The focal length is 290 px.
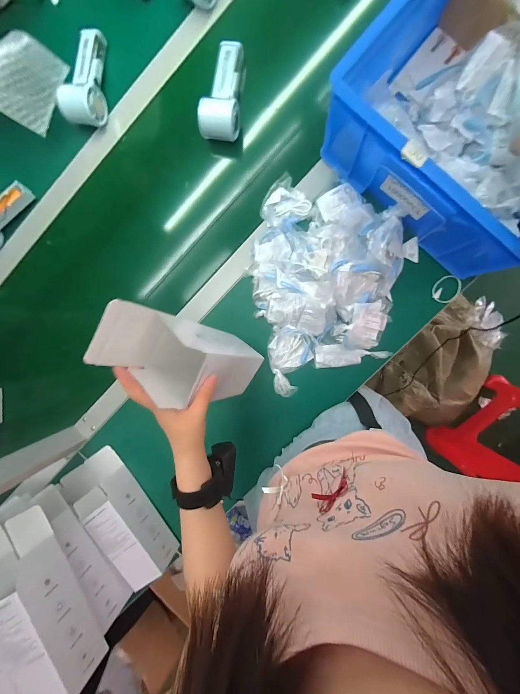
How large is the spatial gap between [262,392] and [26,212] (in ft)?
1.90

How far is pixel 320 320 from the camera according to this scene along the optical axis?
50.0 centimetres

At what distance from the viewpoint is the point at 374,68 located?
392 mm

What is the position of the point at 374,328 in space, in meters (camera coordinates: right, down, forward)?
(0.196, -0.031, 0.500)

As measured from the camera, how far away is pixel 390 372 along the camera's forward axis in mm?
1064

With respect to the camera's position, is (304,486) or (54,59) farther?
(54,59)

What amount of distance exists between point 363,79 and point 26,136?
2.009ft

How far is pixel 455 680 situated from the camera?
0.11 meters

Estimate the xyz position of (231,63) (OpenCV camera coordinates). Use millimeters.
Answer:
(-49, -482, 497)

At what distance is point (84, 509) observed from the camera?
54.5 centimetres

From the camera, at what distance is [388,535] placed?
0.19 m

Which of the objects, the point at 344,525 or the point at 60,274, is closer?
the point at 344,525

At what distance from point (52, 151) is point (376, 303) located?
2.287ft

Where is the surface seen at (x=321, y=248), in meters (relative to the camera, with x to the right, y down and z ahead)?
(0.098, -0.156, 0.464)

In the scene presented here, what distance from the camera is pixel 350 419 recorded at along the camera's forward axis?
0.45m

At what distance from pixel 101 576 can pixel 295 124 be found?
3.717 ft

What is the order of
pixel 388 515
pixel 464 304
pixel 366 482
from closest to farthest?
1. pixel 388 515
2. pixel 366 482
3. pixel 464 304

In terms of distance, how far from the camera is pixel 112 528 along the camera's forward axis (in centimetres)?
51.8

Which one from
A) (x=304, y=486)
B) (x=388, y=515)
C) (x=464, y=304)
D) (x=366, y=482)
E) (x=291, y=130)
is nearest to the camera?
(x=388, y=515)

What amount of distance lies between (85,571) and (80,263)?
1.974 feet

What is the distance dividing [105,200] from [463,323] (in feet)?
4.00

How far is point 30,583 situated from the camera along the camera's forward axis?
40.3 cm

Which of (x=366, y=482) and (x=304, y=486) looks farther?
(x=304, y=486)
